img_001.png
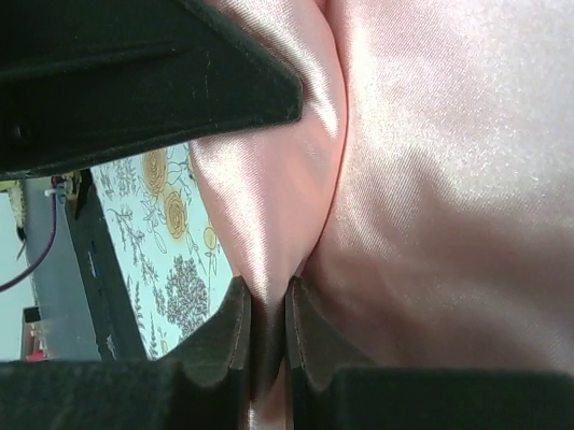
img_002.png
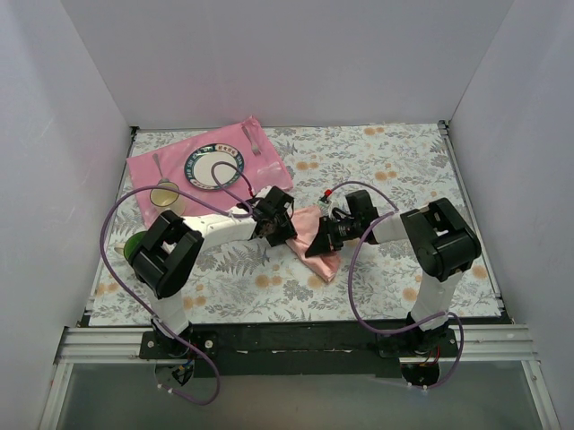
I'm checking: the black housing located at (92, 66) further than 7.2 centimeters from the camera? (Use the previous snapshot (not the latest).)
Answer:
Yes
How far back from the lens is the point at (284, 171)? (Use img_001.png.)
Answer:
The point at (284, 171) sits 12.7 centimeters from the camera.
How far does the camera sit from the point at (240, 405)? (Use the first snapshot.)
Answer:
The photo places the point at (240, 405) at a depth of 6.7 centimeters.
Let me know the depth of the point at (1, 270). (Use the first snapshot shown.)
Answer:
From where the picture was taken, the point at (1, 270) is about 227.0 centimeters away.
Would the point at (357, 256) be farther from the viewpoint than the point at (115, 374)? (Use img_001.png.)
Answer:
Yes
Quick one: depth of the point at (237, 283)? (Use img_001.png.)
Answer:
The point at (237, 283) appears at a camera distance of 13.2 centimeters.
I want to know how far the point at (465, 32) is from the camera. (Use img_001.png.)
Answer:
Looking through the camera, the point at (465, 32) is about 10.2 centimeters away.
